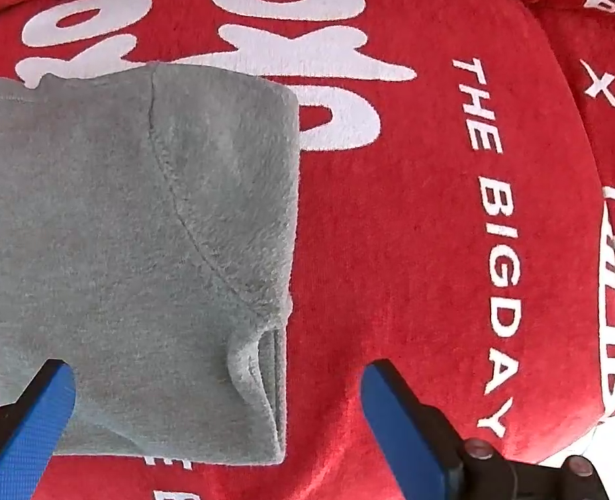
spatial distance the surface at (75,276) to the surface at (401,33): 341 millimeters
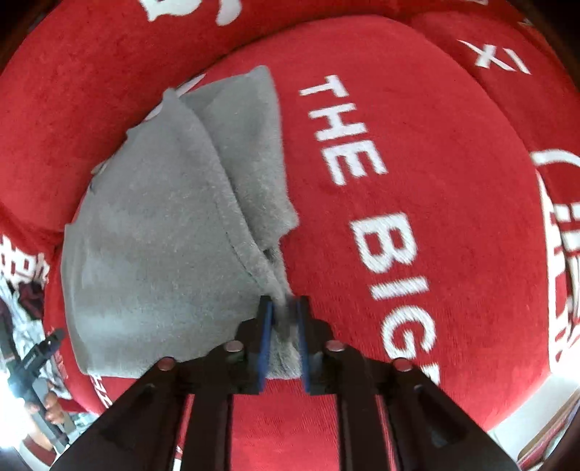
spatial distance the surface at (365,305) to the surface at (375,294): 9 millimeters
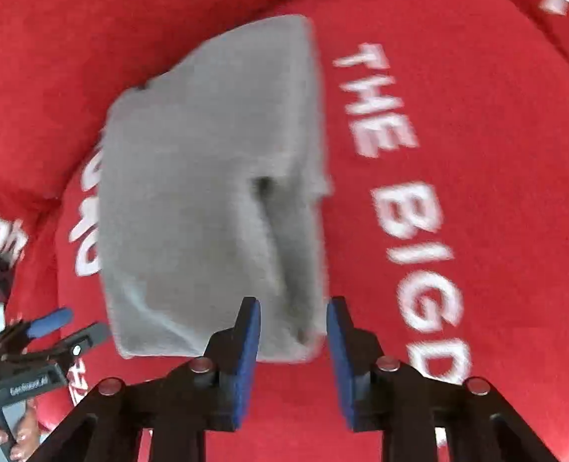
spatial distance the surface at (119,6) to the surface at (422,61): 288 millimeters
